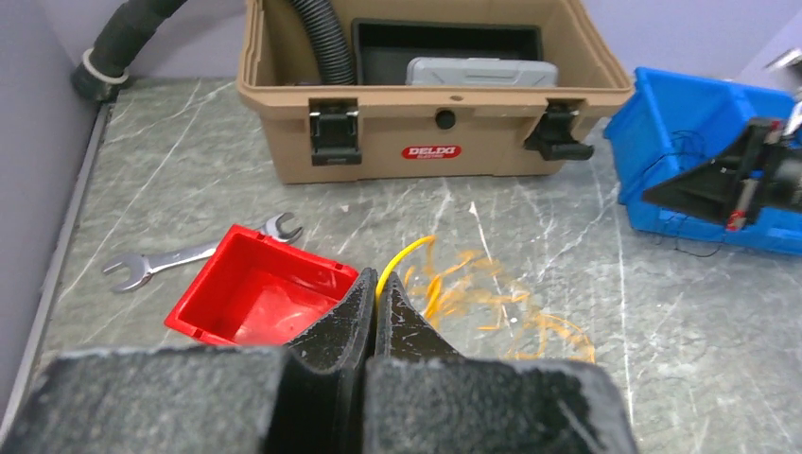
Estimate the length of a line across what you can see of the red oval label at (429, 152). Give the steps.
Actual span ≈ 7.8 cm
Endpoints: (402, 152), (461, 152)
Span in the image = 461 − 402 = 59 px
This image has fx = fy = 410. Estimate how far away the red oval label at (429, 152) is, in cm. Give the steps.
Depth = focal length × actual span ÷ span in the image = 410 × 7.8 ÷ 59 = 54.2 cm
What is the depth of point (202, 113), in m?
0.610
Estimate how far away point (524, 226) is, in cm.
56.9
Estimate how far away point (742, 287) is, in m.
0.557
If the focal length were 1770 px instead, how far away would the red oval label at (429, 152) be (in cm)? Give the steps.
Depth = focal length × actual span ÷ span in the image = 1770 × 7.8 ÷ 59 = 234.0 cm
